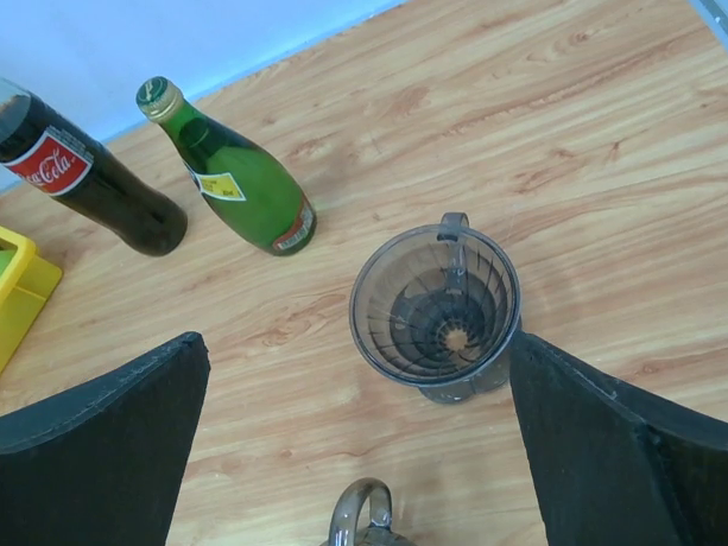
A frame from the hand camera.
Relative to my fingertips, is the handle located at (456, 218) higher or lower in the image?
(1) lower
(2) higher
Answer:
2
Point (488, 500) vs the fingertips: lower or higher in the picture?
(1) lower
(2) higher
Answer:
1
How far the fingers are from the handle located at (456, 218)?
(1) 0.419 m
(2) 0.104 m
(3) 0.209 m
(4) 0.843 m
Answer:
3
